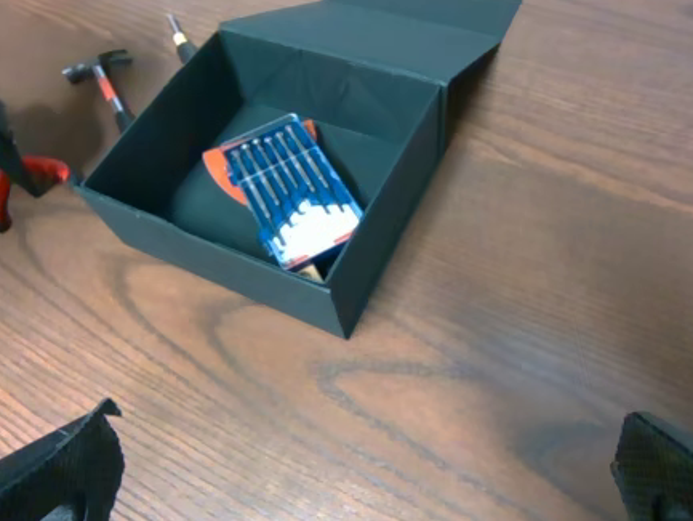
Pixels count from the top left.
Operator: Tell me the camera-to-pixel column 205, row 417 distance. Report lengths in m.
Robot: 0.348m
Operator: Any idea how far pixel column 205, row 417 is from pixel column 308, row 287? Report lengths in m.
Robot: 0.122m
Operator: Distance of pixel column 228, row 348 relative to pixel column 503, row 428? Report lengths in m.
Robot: 0.194m
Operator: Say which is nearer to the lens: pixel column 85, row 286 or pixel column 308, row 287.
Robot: pixel column 308, row 287
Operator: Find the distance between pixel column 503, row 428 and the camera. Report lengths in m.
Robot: 0.323m
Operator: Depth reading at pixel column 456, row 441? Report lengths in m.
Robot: 0.323m
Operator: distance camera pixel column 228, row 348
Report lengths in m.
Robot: 0.372m
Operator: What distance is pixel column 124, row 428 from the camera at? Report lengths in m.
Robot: 0.350m
